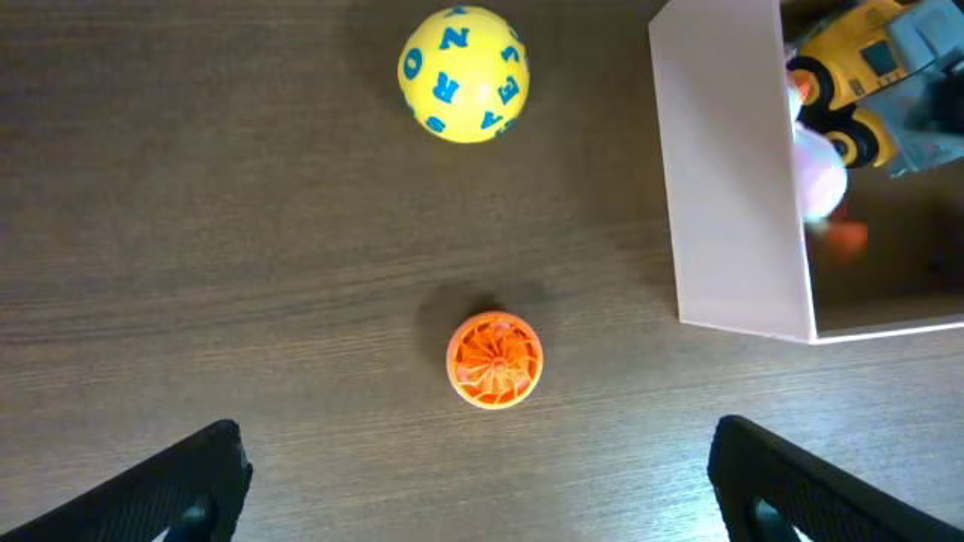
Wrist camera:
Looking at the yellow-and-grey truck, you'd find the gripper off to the left in this shot.
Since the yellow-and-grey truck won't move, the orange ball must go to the right in the image to meet it.
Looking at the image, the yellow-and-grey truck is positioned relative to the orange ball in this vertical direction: up.
